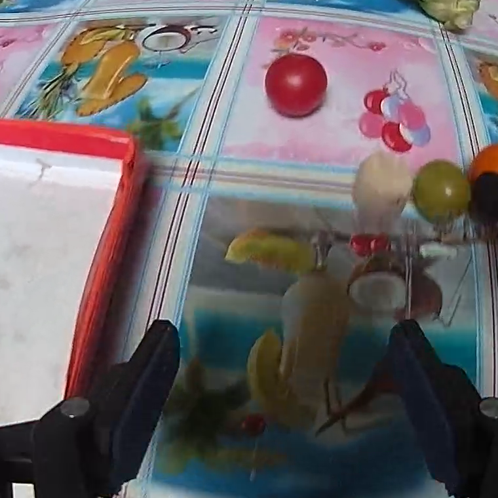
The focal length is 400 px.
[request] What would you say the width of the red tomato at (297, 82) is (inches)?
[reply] 1.2 inches
